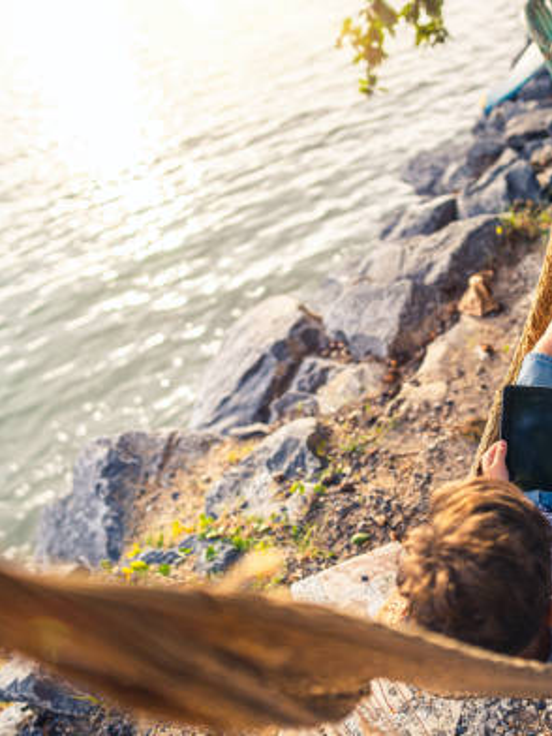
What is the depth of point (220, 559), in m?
2.744
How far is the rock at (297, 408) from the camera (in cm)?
413.3
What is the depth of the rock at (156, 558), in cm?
292.9
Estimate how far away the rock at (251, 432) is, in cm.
397.3
